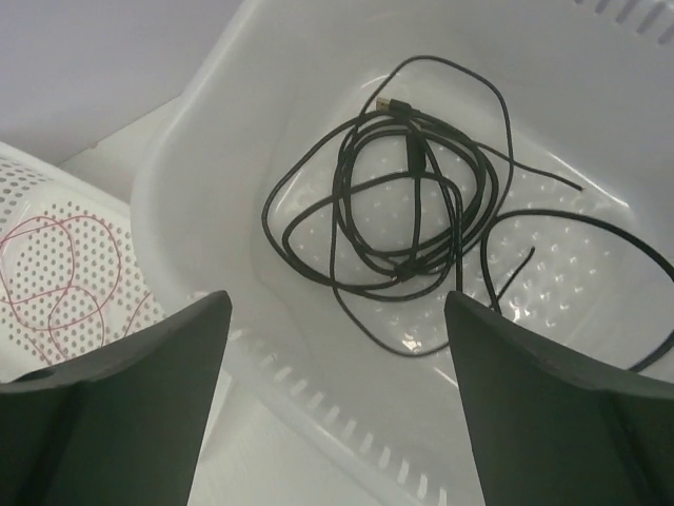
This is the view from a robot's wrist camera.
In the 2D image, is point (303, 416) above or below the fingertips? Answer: below
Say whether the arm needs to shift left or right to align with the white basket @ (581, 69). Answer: right
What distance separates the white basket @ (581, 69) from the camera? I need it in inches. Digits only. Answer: 10.0
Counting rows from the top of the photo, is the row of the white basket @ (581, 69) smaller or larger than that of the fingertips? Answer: smaller
